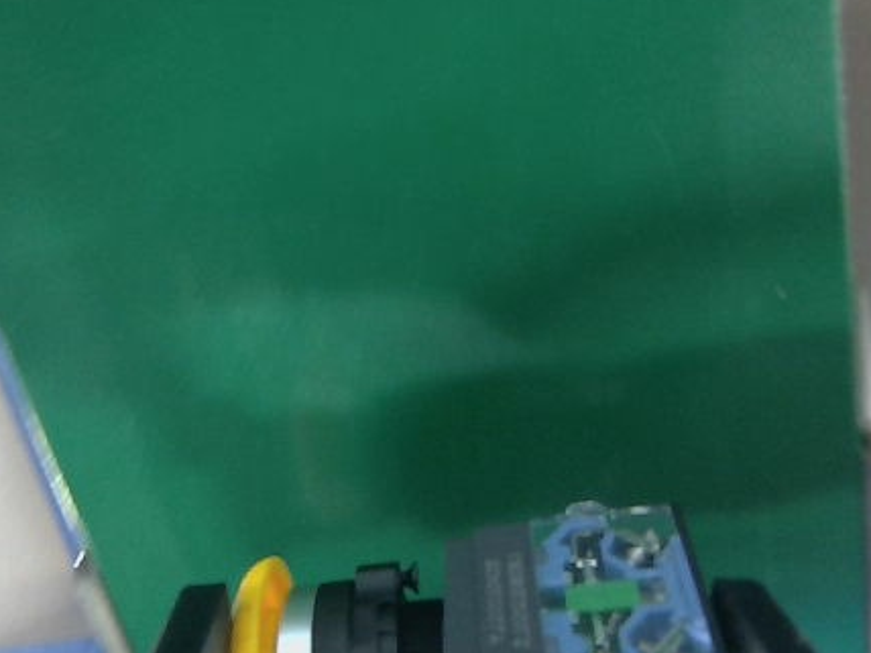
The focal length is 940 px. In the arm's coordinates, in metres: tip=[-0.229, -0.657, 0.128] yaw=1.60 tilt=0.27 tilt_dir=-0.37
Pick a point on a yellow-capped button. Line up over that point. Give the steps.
Yellow-capped button: at (548, 605)
Going straight down, the gripper lands at: (465, 620)
Offset right in the picture ~ 0.012 m
Offset up in the picture ~ 0.015 m
Picture right, in the arm's axes = (cos(yaw), sin(yaw)) = (cos(1.60), sin(1.60)) = (-0.029, 1.000)
Picture up, in the arm's axes = (-sin(yaw), cos(yaw)) = (-1.000, -0.029)
Move = offset right * picture right + offset up * picture up = 0.012 * (-0.029, 1.000) + 0.015 * (-1.000, -0.029) = (-0.015, 0.012) m
New position = tip + move = (-0.229, -0.657) + (-0.015, 0.012) = (-0.244, -0.645) m
Distance to move = sqrt((-0.015)**2 + 0.012**2) = 0.019 m
Lined up to begin with (within 0.02 m)? 0.019 < 0.02, so yes
